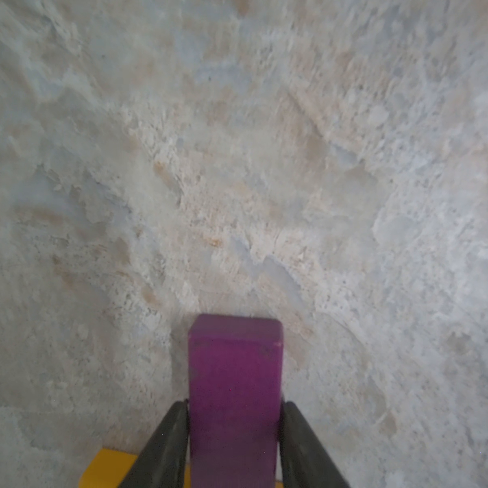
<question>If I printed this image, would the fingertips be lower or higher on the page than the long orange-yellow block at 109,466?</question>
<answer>higher</answer>
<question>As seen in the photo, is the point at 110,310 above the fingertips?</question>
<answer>yes</answer>
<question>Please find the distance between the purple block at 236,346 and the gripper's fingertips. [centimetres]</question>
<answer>approx. 3.1 centimetres</answer>
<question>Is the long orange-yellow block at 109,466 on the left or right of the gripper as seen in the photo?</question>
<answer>left</answer>
